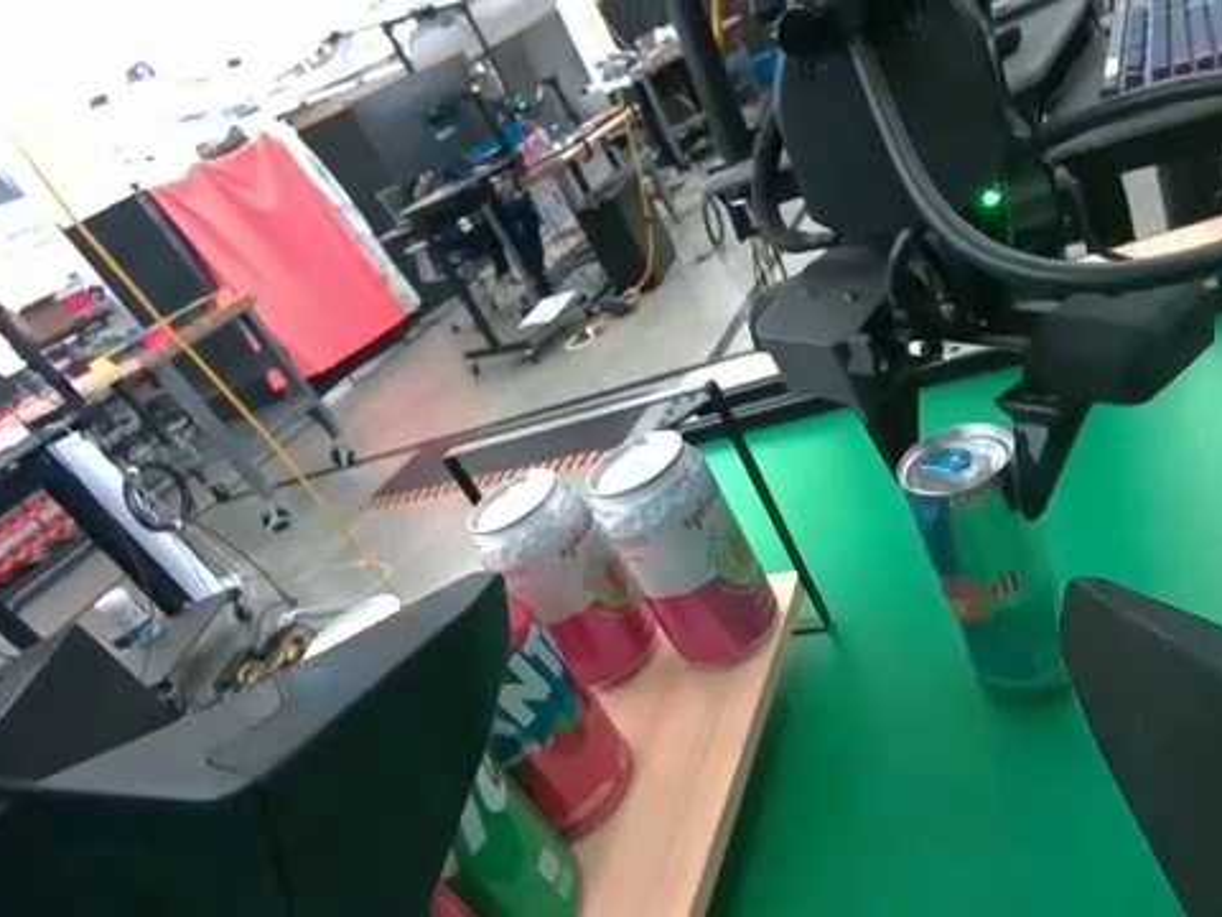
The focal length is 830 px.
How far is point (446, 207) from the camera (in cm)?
413.4
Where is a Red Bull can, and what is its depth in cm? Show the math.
Location: (955, 469)
Edges: (941, 579), (1046, 548)
Span in the image = √((1046 − 941)² + (579 − 548)²) = 109 px
Physical span ≈ 4.8 cm
Distance = focal length × physical span ÷ span in the image = 830 × 4.8 ÷ 109 = 36.6 cm
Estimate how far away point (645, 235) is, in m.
4.422
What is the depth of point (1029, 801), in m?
0.359
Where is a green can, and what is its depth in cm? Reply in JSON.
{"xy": [515, 880], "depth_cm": 33.3}
